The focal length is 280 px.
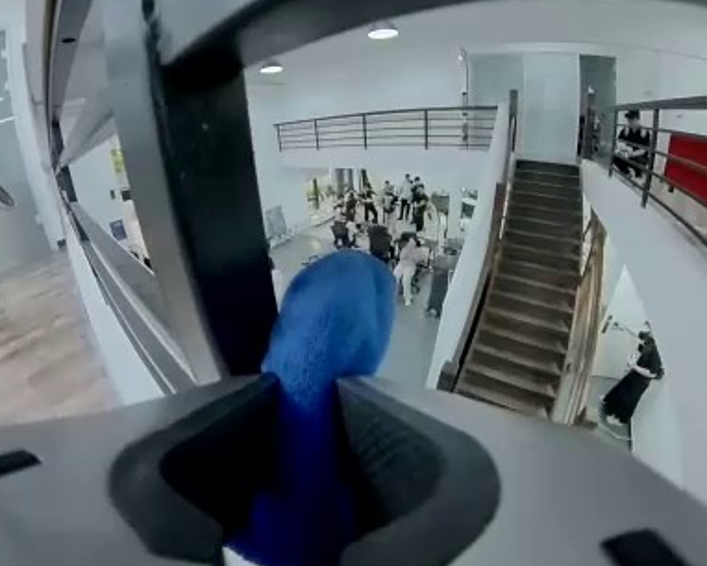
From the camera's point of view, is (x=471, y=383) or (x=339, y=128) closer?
(x=471, y=383)

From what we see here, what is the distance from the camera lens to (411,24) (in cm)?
423.8

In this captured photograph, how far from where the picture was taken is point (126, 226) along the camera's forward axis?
492.6 cm

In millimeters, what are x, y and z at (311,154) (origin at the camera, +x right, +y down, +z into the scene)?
(-1097, -3580, 7177)

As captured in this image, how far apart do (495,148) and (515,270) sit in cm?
176.0

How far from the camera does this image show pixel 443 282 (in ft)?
16.098

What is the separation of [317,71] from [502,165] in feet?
17.592

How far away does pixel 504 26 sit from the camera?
3.579m

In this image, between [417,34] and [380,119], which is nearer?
[417,34]

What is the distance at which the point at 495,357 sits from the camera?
3556mm

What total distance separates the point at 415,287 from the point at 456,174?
8.253ft

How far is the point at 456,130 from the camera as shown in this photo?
17.467 ft

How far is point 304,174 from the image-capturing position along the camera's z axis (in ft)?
29.762

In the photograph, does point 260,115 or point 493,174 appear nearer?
point 493,174

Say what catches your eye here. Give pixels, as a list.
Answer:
- blue cloth [313, 400]

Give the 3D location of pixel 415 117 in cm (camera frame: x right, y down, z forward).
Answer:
(146.1, -353.5, 544.5)

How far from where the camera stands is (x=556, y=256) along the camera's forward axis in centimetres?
378.3

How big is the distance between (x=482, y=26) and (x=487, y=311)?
16.540 ft
